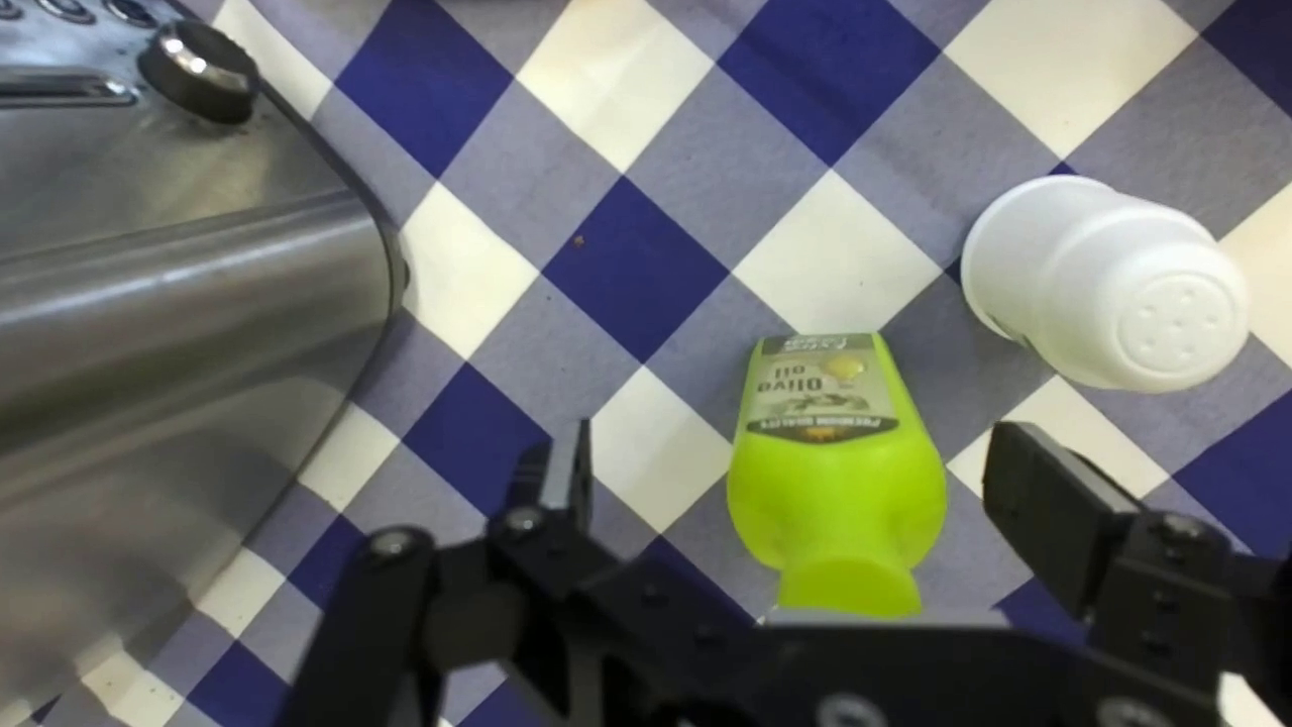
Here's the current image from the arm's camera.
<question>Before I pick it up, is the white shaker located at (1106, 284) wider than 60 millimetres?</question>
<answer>nope</answer>
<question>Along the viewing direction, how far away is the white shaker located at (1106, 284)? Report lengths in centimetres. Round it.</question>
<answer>about 14 centimetres</answer>
